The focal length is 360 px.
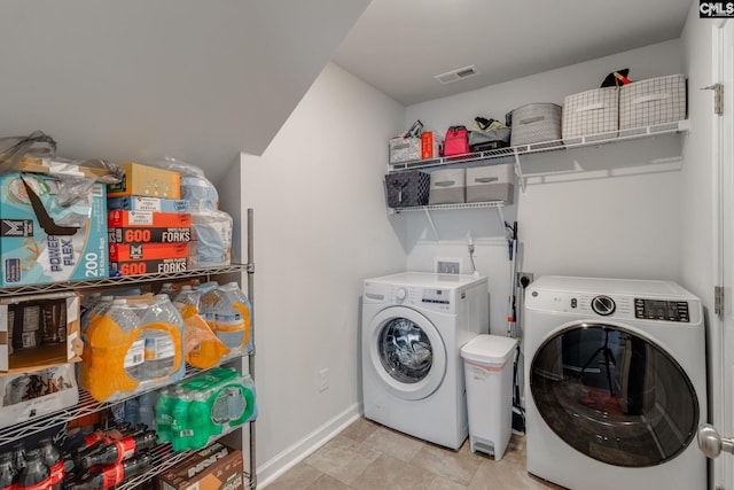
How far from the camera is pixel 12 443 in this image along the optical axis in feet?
4.07

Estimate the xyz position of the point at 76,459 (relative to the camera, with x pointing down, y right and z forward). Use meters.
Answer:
(0.73, -0.99, 1.23)

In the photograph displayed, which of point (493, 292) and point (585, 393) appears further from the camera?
point (493, 292)

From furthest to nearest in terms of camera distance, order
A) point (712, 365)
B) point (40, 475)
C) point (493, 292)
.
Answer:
point (493, 292), point (712, 365), point (40, 475)

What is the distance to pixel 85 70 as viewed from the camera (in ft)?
3.63

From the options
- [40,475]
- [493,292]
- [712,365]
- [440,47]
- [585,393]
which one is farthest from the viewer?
[493,292]

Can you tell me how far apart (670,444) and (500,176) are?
1.66 meters

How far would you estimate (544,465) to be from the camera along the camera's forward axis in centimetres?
184

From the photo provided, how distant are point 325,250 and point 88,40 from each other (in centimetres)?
152

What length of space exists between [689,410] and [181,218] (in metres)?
2.19

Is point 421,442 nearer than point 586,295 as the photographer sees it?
No

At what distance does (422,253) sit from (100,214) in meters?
2.34

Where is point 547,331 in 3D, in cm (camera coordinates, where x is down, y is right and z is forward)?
(42, 89, 178)

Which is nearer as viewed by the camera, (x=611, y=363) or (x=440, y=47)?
(x=611, y=363)

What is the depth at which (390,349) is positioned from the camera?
247cm

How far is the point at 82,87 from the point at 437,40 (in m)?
1.79

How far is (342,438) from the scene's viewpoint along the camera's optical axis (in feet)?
7.56

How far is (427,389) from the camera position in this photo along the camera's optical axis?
2174 mm

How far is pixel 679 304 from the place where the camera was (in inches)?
60.2

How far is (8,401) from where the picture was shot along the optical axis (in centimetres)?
103

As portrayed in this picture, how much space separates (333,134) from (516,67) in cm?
133

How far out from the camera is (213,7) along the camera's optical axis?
112cm

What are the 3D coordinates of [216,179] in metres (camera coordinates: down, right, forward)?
(-0.34, -0.78, 1.86)
